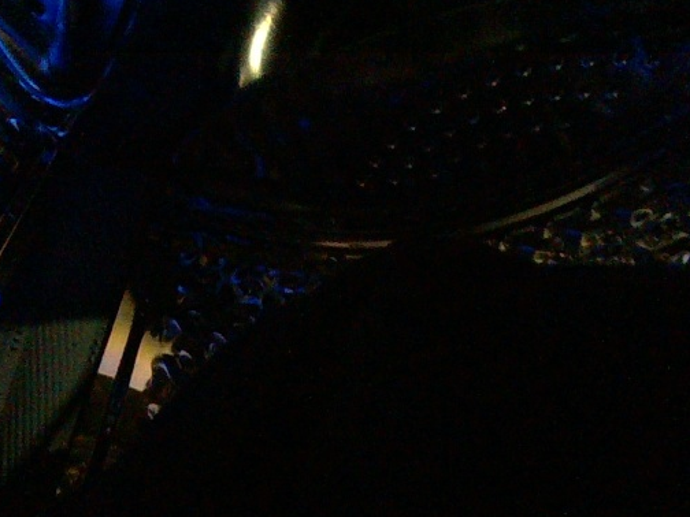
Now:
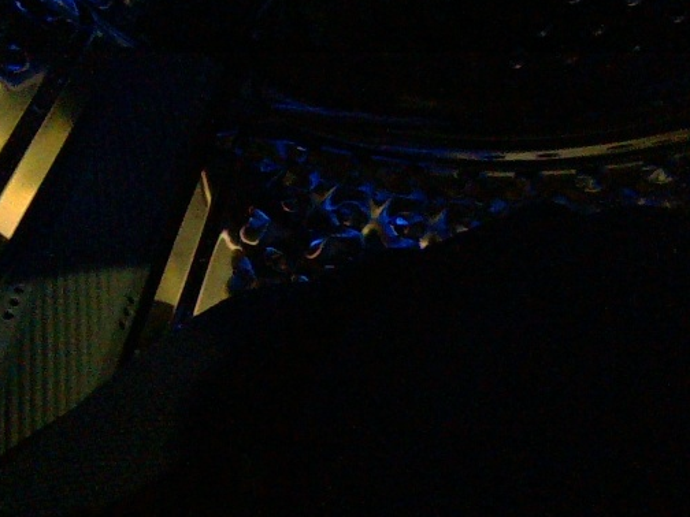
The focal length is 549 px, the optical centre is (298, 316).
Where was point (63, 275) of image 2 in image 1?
[49, 322]
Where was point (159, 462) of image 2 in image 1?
on the gripper
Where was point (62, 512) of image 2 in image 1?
on the gripper
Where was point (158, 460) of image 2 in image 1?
on the gripper
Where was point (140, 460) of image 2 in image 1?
on the gripper
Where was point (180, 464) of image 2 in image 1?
on the gripper
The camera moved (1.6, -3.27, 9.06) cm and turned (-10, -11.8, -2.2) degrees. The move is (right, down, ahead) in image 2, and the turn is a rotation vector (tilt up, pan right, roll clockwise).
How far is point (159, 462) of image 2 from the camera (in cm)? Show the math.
Match in image 1: it moves with the camera, so can't triangulate
Depth by eye ≈ 8.1 cm
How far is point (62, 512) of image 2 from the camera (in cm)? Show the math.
Match in image 1: it moves with the camera, so can't triangulate
Depth by eye ≈ 7.1 cm
